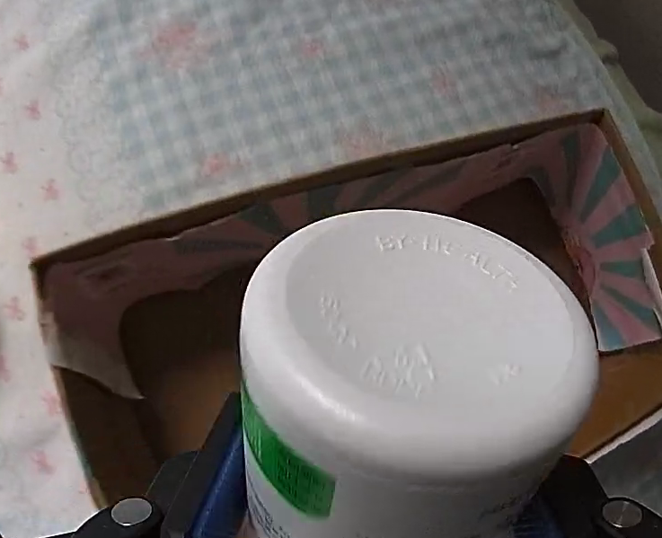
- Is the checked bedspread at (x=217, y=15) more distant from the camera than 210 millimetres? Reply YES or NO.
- YES.
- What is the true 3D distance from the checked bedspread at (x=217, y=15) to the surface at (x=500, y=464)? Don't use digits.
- Three hundred seventy-seven millimetres.
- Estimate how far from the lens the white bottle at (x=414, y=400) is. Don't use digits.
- Sixty-three millimetres.
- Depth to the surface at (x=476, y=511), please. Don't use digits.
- Sixty-six millimetres.
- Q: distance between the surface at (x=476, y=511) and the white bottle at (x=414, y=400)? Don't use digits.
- Nineteen millimetres.
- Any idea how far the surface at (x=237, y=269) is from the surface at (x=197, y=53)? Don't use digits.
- One hundred fifty-five millimetres.
